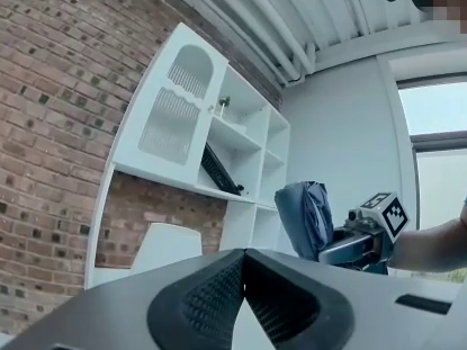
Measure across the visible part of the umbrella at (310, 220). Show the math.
Real span ≈ 7.4 cm
Opposite edges: (283, 226), (331, 216)
Apparent span = √((331 − 283)² + (226 − 216)²) = 49 px
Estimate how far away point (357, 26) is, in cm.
116.2
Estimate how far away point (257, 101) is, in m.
1.05
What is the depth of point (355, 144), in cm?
119.4
